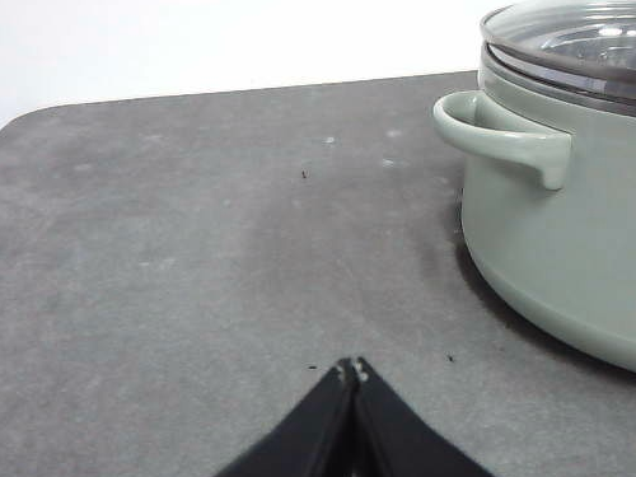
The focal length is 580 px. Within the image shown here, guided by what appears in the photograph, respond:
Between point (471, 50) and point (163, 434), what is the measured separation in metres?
0.655

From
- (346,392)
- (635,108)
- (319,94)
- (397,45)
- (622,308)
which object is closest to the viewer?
(346,392)

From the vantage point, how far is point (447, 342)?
309mm

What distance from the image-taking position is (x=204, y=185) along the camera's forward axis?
1.682 feet

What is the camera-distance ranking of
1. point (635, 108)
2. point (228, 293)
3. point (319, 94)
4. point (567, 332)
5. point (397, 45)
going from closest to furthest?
point (635, 108), point (567, 332), point (228, 293), point (319, 94), point (397, 45)

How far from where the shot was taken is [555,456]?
0.787 feet

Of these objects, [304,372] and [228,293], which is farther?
[228,293]

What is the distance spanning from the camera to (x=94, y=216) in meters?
0.479

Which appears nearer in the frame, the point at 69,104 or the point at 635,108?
the point at 635,108

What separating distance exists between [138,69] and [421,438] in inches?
29.36

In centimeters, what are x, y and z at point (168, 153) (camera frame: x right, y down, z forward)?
(-14.8, -8.5, 59.0)

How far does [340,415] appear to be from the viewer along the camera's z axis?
10.4cm

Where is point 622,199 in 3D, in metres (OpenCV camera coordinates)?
(0.119, -0.016, 0.222)

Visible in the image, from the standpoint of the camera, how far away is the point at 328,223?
17.12 inches

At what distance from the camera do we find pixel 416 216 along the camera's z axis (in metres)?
0.429

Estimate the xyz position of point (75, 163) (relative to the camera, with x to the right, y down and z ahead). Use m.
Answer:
(-0.236, -0.073, 0.586)

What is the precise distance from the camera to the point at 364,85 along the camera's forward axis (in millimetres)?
721

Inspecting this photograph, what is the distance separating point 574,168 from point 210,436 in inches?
7.86

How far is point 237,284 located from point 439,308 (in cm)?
13.0

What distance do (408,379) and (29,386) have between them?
0.649 ft

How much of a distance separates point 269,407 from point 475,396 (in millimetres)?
100

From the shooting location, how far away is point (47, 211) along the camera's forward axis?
494mm

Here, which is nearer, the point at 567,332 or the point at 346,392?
the point at 346,392
